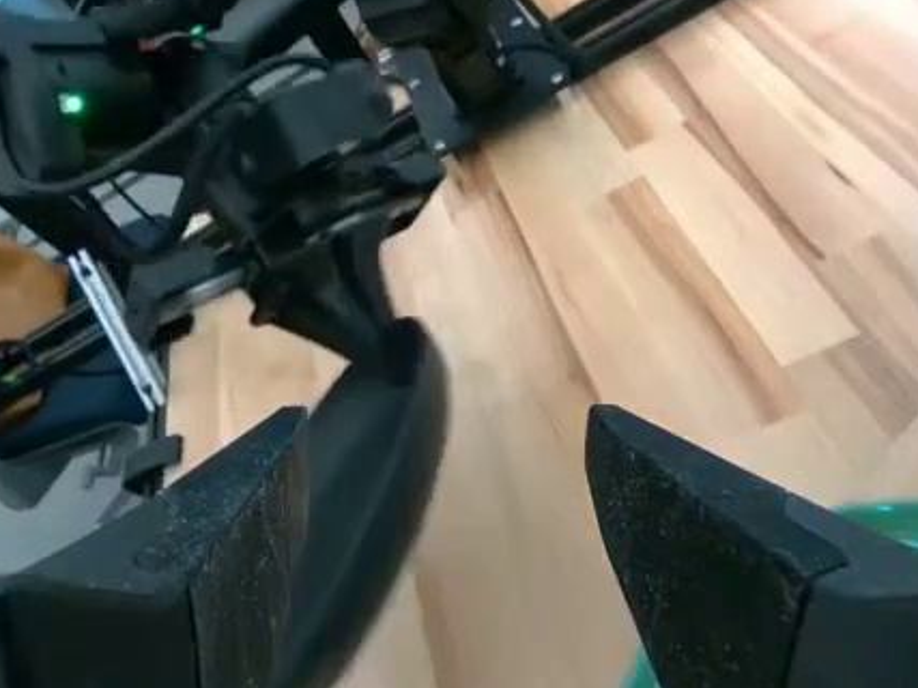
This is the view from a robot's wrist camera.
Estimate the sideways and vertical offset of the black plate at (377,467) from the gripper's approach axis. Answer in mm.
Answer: 16 mm left, then 101 mm down
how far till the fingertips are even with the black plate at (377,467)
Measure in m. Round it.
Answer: about 0.15 m
